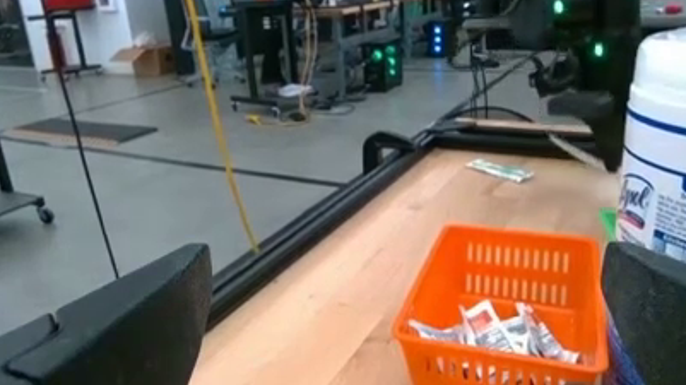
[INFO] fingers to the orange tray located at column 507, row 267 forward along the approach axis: 25.8 centimeters.
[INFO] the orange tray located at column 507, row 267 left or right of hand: Right.
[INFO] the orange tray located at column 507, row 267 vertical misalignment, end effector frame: 15.3 centimeters down.
